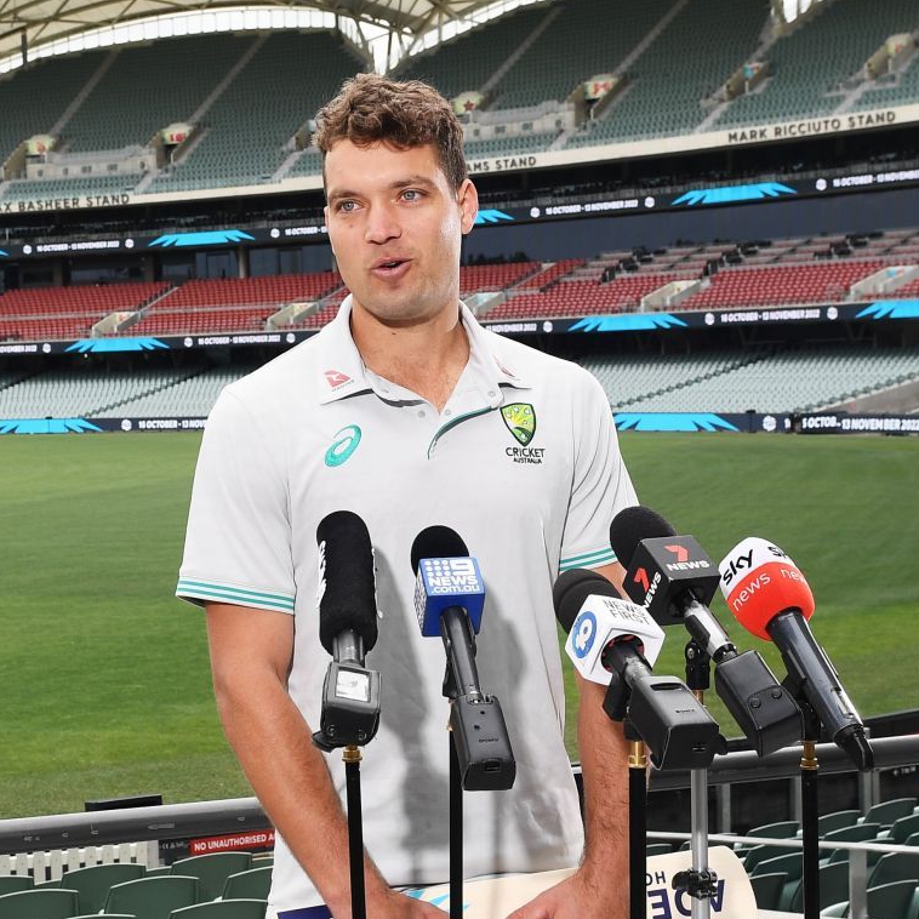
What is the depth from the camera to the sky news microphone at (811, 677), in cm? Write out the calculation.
Edge pixels: (734, 548), (874, 766)
Physical size across the view ≈ 34.0 cm
Size in pixels = sqrt((874 - 734)^2 + (766 - 548)^2) = 259 px
Focal length ≈ 1770 px
Distance from the camera = focal length * physical size / size in pixels = 1770 * 34.0 / 259 = 232.4 cm
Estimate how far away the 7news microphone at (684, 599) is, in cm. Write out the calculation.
Edge pixels: (625, 508), (780, 748)
Physical size across the view ≈ 37.8 cm
Size in pixels = sqrt((780 - 625)^2 + (748 - 508)^2) = 286 px
Distance from the camera = focal length * physical size / size in pixels = 1770 * 37.8 / 286 = 233.9 cm
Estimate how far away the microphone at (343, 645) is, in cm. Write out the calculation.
Edge pixels: (350, 511), (347, 746)
Physical size across the view ≈ 30.7 cm
Size in pixels = sqrt((350 - 347)^2 + (746 - 511)^2) = 235 px
Distance from the camera = focal length * physical size / size in pixels = 1770 * 30.7 / 235 = 231.2 cm
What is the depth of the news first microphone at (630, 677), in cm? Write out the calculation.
Edge pixels: (566, 571), (697, 768)
Physical size across the view ≈ 31.3 cm
Size in pixels = sqrt((697 - 566)^2 + (768 - 571)^2) = 237 px
Distance from the camera = focal length * physical size / size in pixels = 1770 * 31.3 / 237 = 233.8 cm
